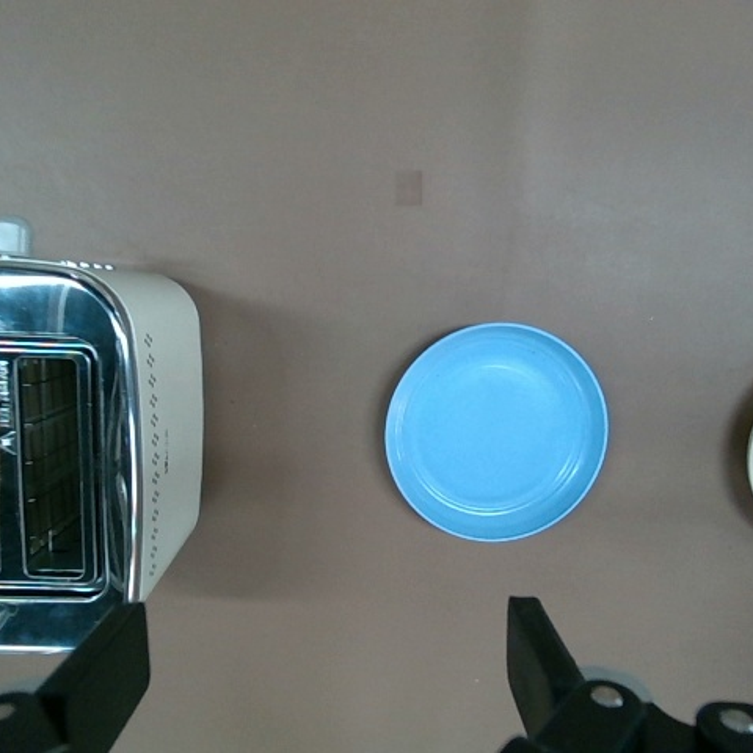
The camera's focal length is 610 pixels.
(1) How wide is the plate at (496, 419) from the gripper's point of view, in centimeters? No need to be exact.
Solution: 20
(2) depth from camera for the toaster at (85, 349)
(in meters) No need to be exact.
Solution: 0.36
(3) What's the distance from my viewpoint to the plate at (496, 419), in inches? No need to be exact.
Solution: 22
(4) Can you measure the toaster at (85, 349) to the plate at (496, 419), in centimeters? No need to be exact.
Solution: 35
